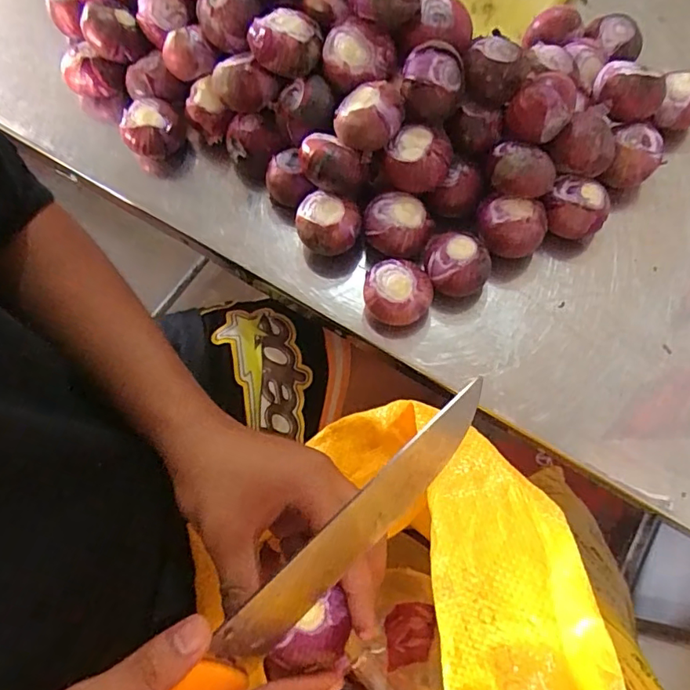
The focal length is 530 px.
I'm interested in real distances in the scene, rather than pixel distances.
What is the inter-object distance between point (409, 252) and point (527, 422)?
163 millimetres

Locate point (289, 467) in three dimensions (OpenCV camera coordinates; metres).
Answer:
(-0.033, 0.073, 0.313)

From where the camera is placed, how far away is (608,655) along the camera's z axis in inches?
9.69

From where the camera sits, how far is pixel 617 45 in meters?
0.492

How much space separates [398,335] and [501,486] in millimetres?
172

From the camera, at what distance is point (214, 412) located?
1.134ft

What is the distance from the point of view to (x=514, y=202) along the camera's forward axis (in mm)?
419

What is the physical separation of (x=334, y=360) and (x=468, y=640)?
284 millimetres

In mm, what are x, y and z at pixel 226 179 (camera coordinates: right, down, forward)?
(-110, -154, 490)

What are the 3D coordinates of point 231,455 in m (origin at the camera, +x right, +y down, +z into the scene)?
(-0.068, 0.067, 0.318)

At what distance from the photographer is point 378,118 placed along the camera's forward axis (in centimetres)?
39.3

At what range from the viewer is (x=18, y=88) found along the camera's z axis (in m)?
0.544

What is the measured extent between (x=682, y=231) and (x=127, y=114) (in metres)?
0.499

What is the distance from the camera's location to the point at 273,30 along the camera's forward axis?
1.351ft

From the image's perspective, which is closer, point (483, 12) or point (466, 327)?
point (466, 327)

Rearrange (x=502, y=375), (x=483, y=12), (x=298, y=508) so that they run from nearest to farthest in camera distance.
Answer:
1. (x=298, y=508)
2. (x=502, y=375)
3. (x=483, y=12)

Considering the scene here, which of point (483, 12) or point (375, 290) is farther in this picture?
point (483, 12)

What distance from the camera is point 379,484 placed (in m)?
0.244

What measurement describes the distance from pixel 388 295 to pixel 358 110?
0.459ft

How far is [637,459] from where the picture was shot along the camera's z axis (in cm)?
37.9

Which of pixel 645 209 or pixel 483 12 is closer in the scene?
pixel 645 209

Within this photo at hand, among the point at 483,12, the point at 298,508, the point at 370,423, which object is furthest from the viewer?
the point at 483,12

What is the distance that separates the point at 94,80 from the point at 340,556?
1.615 feet
